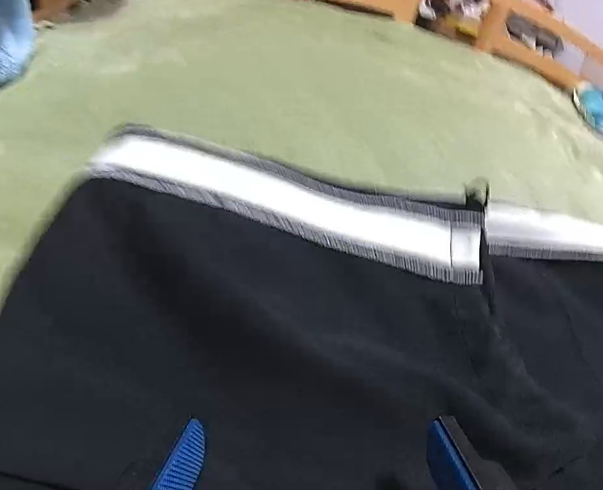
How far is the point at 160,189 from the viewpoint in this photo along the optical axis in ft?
0.73

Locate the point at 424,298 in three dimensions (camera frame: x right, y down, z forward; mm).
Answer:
(71, 30, 223)

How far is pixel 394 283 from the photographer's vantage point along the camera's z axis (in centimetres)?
22.4

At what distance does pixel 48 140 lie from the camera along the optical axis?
0.33m

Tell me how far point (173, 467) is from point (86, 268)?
14.1cm

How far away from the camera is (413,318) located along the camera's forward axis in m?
0.21

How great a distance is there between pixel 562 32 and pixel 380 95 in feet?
3.21

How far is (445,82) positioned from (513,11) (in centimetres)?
60.4

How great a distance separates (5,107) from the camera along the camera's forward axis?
375mm

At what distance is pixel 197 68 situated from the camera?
0.50 meters

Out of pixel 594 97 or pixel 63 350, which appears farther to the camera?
pixel 594 97

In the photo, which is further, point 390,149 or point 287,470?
point 390,149

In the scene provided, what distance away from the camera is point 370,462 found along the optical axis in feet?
0.50

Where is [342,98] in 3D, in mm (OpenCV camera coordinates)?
(51, -192, 495)

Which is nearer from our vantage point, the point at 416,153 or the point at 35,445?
the point at 35,445

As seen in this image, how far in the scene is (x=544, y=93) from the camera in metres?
0.97

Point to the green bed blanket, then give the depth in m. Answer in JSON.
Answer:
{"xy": [291, 65], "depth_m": 0.560}

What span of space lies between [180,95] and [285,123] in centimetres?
13.2
